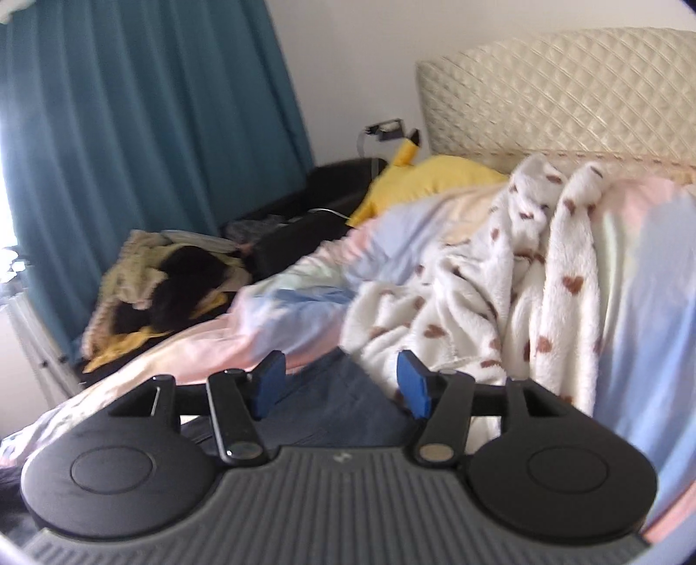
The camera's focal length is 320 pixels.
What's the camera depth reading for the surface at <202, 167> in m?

about 1.46 m

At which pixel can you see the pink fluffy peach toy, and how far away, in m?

I can't answer that: there isn't a pink fluffy peach toy in the photo.

